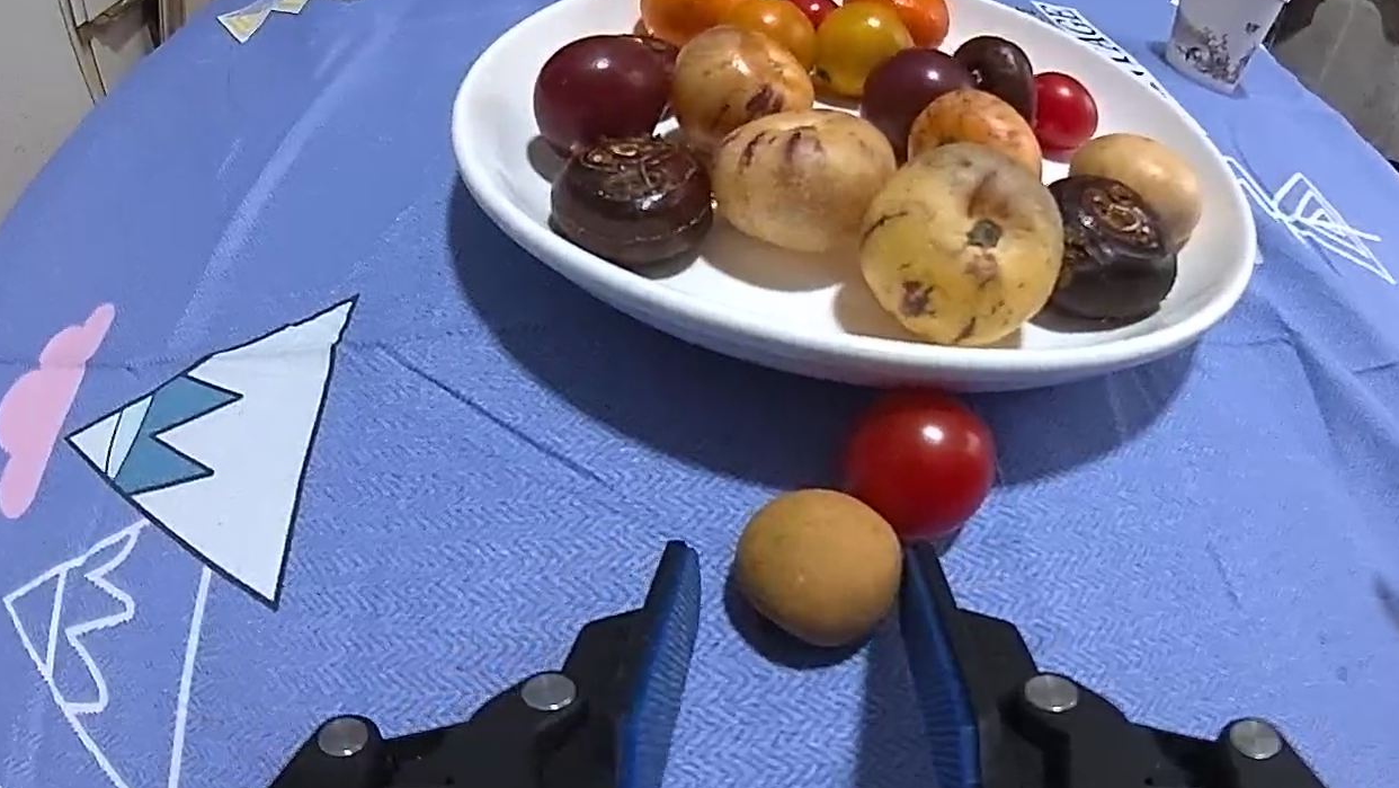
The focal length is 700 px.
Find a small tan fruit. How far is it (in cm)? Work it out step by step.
Position in the image: (819, 566)
Opposite edges: (749, 519), (894, 611)
Span in pixels = √((894 − 749)² + (611 − 519)²) = 172 px
Physical span ≈ 3.0 cm
Depth = focal length × physical span ÷ span in pixels = 700 × 3.0 ÷ 172 = 12.2 cm
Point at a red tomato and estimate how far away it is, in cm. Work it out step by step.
Position in the image: (920, 465)
Opposite edges: (865, 413), (977, 508)
Span in pixels = √((977 − 865)² + (508 − 413)²) = 147 px
Physical span ≈ 2.9 cm
Depth = focal length × physical span ÷ span in pixels = 700 × 2.9 ÷ 147 = 13.8 cm
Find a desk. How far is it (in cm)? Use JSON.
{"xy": [380, 440], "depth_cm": 14.1}
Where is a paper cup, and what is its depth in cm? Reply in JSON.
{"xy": [1219, 17], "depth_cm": 32.6}
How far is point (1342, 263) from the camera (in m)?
0.247
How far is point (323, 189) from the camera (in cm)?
19.8
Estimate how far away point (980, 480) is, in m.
0.131
